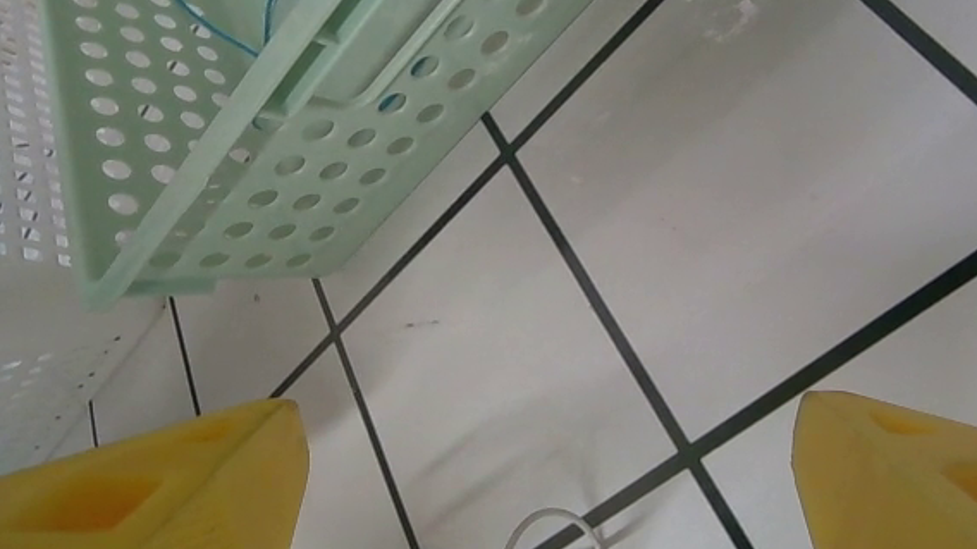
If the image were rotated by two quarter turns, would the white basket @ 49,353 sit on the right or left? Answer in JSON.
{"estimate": "right"}
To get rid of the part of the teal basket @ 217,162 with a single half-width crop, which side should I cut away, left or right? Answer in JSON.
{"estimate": "left"}
